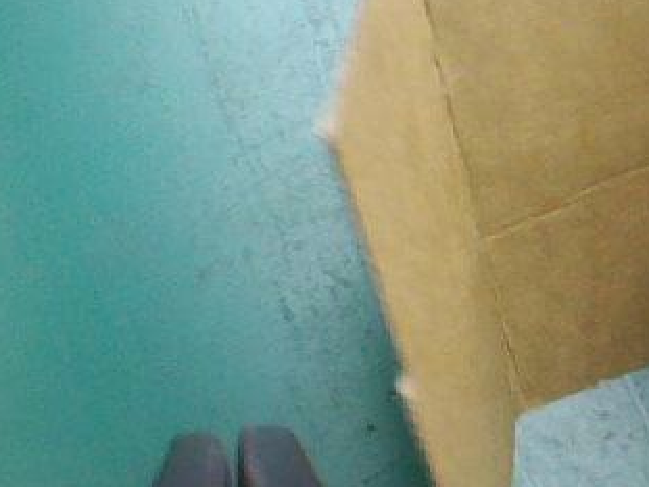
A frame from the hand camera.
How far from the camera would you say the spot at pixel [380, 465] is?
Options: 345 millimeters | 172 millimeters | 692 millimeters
345 millimeters
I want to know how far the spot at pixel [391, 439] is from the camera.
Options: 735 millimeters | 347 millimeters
347 millimeters
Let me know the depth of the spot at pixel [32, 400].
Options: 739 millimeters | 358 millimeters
358 millimeters
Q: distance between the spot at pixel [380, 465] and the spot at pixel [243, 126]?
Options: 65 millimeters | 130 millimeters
130 millimeters
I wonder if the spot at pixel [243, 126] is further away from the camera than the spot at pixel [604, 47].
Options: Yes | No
Yes
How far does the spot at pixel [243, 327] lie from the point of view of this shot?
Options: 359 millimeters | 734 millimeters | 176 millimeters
359 millimeters
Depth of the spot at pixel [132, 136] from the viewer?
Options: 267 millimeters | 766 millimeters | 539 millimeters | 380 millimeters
380 millimeters
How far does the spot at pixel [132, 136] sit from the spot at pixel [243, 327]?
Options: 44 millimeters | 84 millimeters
84 millimeters
